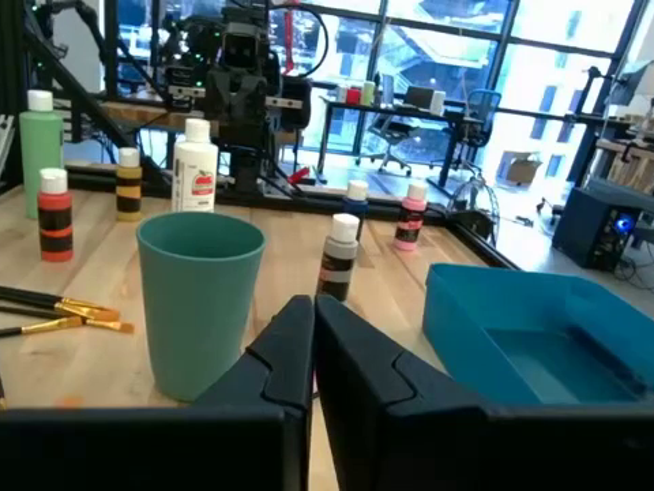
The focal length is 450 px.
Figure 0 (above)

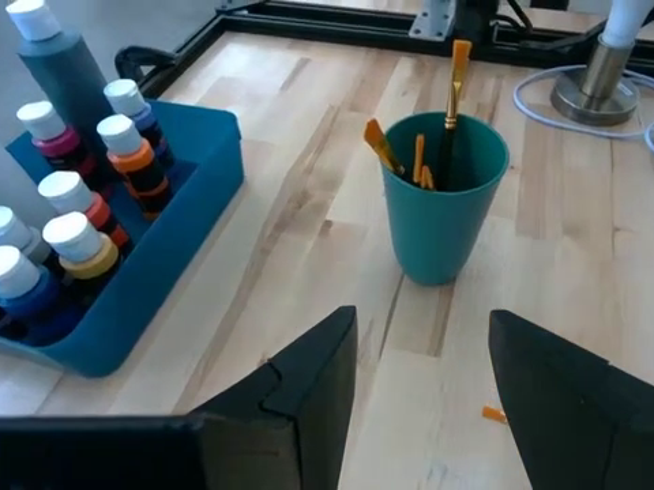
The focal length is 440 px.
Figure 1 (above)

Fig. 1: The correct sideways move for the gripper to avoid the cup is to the left.
